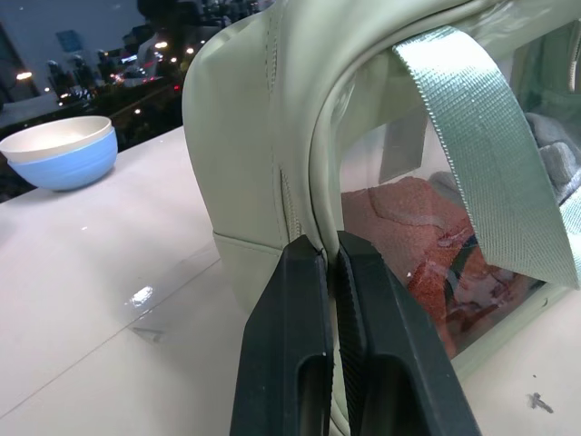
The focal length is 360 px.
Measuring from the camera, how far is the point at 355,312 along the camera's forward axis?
0.066m

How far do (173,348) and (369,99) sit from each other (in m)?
0.186

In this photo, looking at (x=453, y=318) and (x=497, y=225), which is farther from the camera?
(x=453, y=318)

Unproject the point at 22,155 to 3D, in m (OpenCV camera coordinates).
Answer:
(-0.324, -0.076, 0.427)

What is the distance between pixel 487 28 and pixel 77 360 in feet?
0.870

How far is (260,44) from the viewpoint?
108 millimetres

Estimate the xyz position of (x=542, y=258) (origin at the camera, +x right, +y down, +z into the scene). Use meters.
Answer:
(0.075, 0.012, 0.106)

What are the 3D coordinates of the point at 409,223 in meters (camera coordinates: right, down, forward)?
(0.061, 0.003, 0.182)

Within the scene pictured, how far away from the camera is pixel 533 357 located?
0.158m

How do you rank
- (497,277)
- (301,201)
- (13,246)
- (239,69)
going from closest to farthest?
(301,201)
(239,69)
(497,277)
(13,246)

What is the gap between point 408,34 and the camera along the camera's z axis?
0.294 feet

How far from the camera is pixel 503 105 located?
9.4 centimetres

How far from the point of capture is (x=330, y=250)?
84 mm

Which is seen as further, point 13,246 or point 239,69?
point 13,246

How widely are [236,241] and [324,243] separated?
0.240ft

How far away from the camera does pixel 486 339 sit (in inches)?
6.66

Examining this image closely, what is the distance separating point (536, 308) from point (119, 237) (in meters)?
0.336

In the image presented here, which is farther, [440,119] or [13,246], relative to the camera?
[13,246]

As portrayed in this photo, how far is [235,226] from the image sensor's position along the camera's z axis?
0.146m

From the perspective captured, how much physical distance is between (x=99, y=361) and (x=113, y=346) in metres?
0.012

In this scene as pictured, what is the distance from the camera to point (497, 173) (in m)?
0.098

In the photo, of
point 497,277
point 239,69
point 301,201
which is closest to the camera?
point 301,201

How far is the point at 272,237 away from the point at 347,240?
49 millimetres
